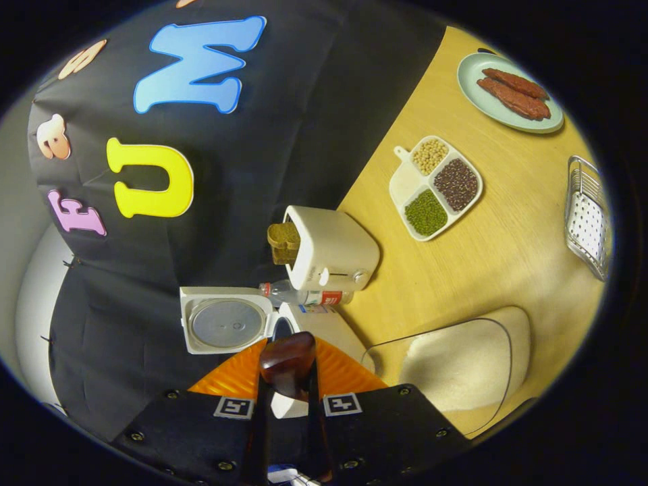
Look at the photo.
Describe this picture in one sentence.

A gripper with orange fingers holds a dark, shiny object over a wooden table with a toaster, a divided dish of beans, a plate of meat and a metal grater, beside a black cloth with colourful letters.

Please verify whether the lens is less than 0.7 m from the spot at x=198, y=290. Return JSON.

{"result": true}

Work out how far the spot at x=176, y=326 is from the camera's viewpoint. Use metres. A rough figure will do. Return JSON.

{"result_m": 0.90}

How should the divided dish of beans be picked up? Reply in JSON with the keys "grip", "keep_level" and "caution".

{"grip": "hold it firmly by the rim or the small handle", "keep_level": true, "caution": "move slowly so the beans do not spill or mix"}

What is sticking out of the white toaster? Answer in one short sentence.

Slices of brown bread are in the toaster.

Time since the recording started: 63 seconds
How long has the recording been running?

63 seconds

Of the point at x=287, y=364 and the spot at x=257, y=311, which lies nearer to the camera? Return JSON.

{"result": "point at x=287, y=364"}

